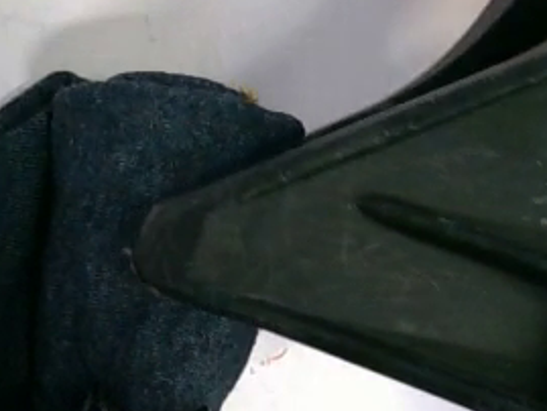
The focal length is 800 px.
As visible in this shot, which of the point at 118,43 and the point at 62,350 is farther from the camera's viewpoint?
the point at 118,43

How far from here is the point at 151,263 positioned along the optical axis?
121 millimetres

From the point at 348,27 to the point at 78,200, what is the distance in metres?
0.134

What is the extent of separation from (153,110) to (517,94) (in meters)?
0.058

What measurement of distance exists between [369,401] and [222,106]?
0.176m

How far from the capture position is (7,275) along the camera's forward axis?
13.9cm

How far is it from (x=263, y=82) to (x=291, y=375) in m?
0.087

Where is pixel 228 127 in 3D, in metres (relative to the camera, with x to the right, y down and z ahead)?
(-0.008, -0.013, 0.141)

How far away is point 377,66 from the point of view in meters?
0.266

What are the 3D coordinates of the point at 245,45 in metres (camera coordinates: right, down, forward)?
(-0.008, -0.039, 0.206)

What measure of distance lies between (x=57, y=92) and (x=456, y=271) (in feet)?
0.255

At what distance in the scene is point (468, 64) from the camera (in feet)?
0.599

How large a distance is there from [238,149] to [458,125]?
3.7cm

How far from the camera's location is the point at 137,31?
0.567 feet

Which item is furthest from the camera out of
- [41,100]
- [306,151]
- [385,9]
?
[385,9]

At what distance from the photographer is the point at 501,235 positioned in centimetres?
12.8

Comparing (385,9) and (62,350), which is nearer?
(62,350)

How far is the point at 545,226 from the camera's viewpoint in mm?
129

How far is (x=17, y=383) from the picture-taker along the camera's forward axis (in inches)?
5.52

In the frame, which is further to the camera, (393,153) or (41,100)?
(41,100)

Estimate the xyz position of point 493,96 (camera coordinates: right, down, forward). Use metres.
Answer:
(0.032, -0.016, 0.125)

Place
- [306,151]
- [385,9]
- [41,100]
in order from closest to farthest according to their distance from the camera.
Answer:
[306,151] → [41,100] → [385,9]

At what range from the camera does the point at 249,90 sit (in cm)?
20.9
